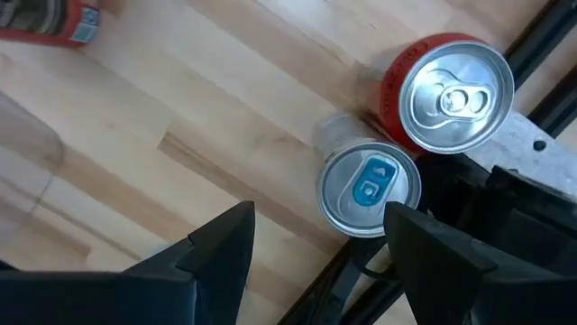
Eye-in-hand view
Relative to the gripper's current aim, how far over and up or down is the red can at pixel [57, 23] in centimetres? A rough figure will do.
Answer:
About 19 centimeters left and 8 centimeters up.
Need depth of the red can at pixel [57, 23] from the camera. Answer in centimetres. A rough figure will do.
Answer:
I'd estimate 22 centimeters.
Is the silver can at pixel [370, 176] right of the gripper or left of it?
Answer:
Pretty sure it's right.
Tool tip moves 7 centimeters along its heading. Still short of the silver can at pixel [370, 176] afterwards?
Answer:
No
